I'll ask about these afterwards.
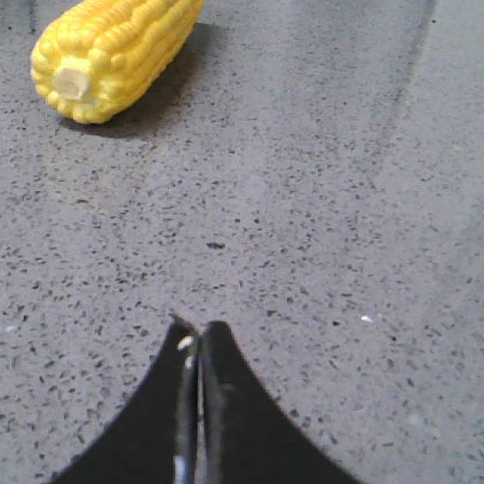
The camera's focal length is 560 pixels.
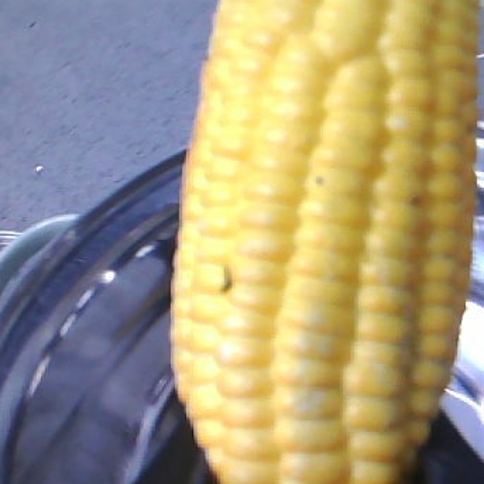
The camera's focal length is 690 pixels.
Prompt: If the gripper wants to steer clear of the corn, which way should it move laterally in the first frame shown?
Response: Right.

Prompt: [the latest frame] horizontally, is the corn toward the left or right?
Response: Right.

